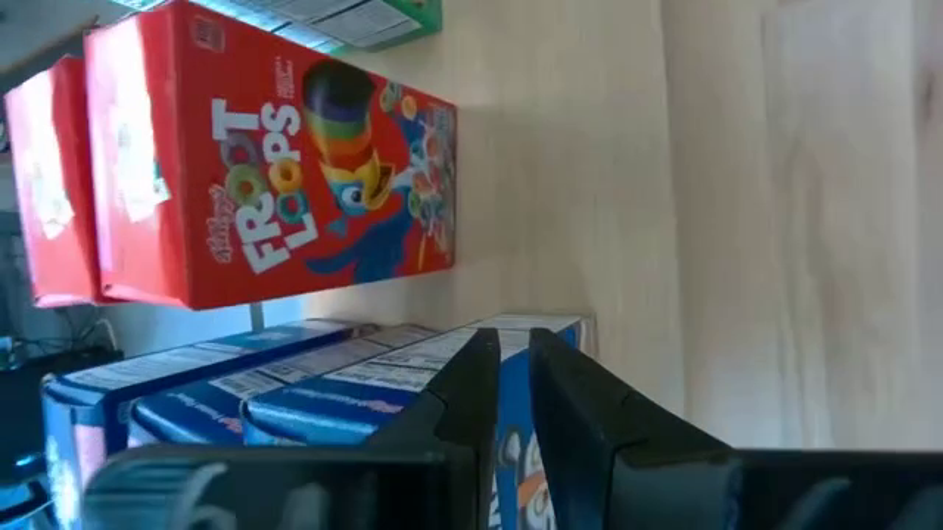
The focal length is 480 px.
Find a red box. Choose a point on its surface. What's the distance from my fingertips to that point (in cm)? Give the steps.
Where the fingertips would meet: pixel (519, 352), depth ≈ 11.0 cm
Red box: pixel (273, 156), depth ≈ 12.9 cm
Forward = object depth - fingertip depth = 12.9 - 11.0 = 1.9 cm
Right of the fingertips ≈ -6.5 cm
Down from the fingertips ≈ -5.0 cm
Distance = √(forward² + right² + down²) = √(1.9² + (-6.5)² + (-5.0)²) = 8.4 cm
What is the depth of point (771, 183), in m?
0.188
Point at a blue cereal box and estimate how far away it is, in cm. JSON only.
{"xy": [329, 410], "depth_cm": 10.7}
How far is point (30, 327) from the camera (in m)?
2.339
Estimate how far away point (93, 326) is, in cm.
240.7
